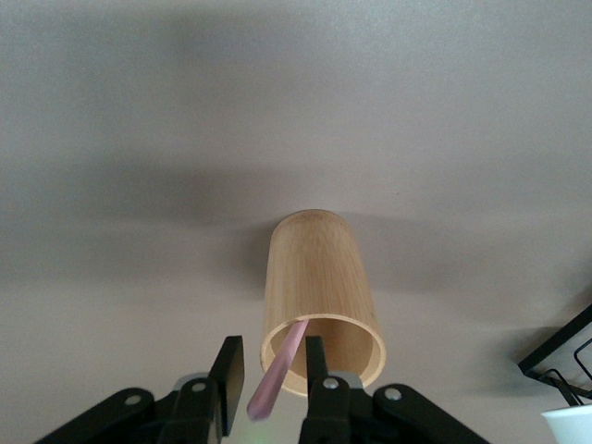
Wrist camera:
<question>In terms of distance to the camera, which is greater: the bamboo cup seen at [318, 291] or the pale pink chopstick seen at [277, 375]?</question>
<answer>The bamboo cup.</answer>
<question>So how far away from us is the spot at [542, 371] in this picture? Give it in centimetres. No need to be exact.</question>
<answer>About 41cm.</answer>
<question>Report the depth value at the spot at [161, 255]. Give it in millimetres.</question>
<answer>About 335mm.</answer>
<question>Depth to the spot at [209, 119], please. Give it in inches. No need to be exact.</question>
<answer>About 11in.</answer>
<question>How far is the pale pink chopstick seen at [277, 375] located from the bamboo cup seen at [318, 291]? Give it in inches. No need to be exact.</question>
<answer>About 3in.</answer>
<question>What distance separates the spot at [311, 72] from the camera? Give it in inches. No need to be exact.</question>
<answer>About 10in.</answer>
